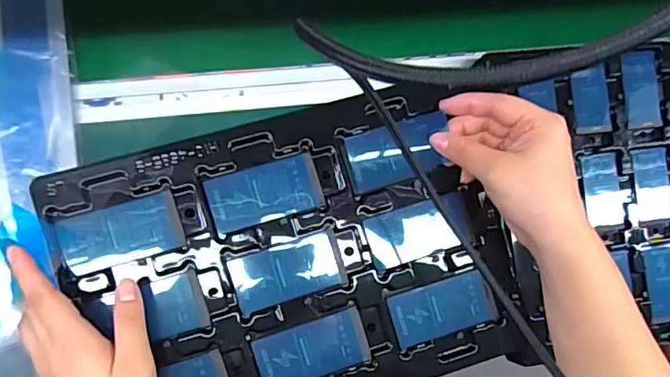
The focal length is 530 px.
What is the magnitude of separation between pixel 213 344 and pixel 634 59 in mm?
528

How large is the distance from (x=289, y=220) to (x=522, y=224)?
0.17 m

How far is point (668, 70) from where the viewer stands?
59.0 centimetres

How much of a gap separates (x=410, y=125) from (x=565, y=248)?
15.0cm

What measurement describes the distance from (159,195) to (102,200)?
0.128 ft

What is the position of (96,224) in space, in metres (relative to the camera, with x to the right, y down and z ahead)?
(-0.170, 0.027, 0.376)

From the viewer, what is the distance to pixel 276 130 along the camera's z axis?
40.1 centimetres

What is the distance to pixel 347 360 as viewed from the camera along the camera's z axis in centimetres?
38.7

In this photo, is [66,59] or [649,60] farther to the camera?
[649,60]

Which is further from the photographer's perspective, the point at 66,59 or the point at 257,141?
the point at 66,59

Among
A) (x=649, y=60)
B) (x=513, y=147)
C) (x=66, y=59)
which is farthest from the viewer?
(x=649, y=60)

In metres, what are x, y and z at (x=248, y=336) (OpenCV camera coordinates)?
(-0.064, 0.110, 0.380)

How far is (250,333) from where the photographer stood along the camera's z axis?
1.246 ft

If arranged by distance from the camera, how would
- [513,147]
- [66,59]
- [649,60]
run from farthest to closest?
[649,60] > [66,59] > [513,147]

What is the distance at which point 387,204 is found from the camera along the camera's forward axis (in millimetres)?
407

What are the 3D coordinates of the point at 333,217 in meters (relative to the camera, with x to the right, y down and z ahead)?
(-0.001, 0.023, 0.399)

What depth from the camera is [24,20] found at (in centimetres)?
53.7

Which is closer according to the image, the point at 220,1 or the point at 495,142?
the point at 495,142

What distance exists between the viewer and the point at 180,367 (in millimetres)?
369

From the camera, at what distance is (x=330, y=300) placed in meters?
0.39

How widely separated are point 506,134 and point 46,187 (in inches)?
12.83

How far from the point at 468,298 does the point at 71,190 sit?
30.4 centimetres

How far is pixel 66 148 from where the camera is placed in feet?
1.69
